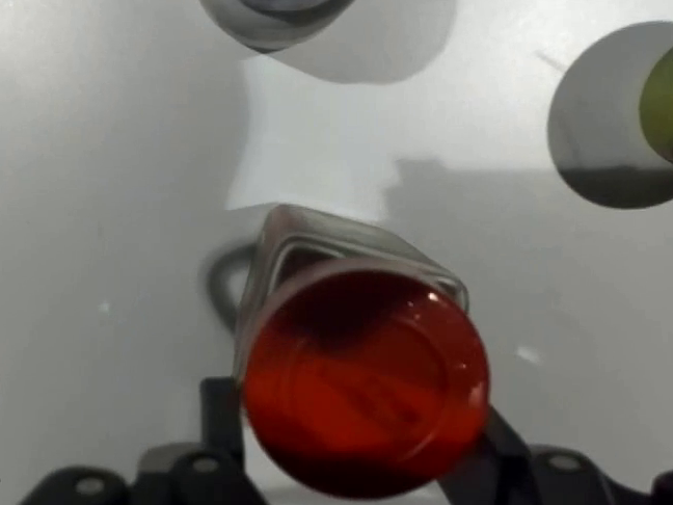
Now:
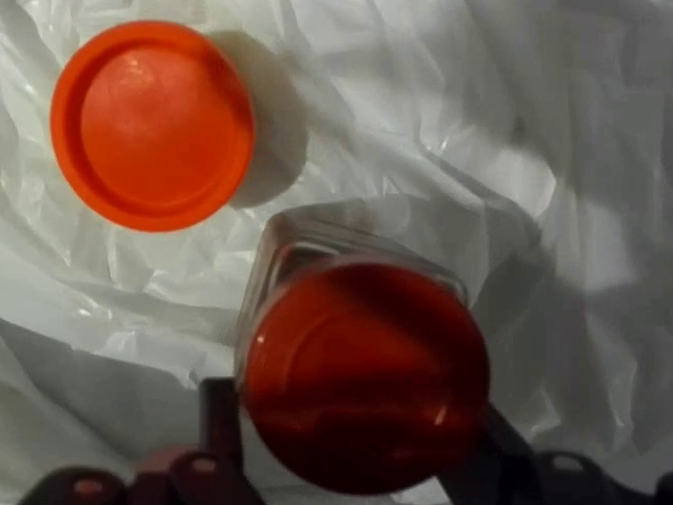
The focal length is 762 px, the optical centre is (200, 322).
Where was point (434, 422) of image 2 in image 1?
moved
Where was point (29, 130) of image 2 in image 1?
out of view
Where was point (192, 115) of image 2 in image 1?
out of view
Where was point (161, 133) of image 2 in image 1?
out of view
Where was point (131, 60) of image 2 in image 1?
out of view
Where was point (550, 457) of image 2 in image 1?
on the gripper
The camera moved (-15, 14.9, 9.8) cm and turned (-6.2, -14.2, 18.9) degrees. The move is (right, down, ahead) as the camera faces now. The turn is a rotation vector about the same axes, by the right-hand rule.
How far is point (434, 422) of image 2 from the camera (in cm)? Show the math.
Match in image 1: it moved, so can't triangulate
Depth by eye: about 13.8 cm
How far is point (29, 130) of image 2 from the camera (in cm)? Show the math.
Match in image 1: out of view, so can't triangulate
Depth by eye: about 24.5 cm
